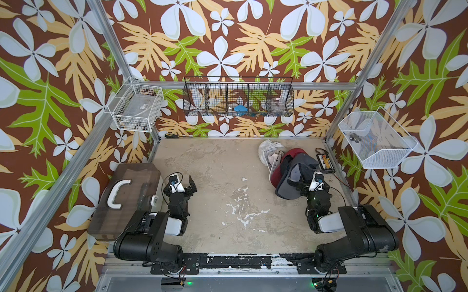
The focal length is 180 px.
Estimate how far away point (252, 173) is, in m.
1.055
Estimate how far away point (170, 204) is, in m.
0.675
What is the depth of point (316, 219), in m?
0.696
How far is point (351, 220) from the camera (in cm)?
48.6
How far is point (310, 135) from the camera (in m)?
1.274
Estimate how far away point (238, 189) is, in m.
0.987
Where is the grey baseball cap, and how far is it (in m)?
(298, 169), 0.990 m
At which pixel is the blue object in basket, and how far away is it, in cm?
(241, 108), 97.8 cm
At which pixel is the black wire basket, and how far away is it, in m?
(228, 96), 0.989 m
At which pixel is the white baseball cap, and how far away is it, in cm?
(270, 153), 103.4 cm
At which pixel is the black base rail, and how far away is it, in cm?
(305, 263), 75.5 cm
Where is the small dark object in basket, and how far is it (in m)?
(353, 136), 0.866 m
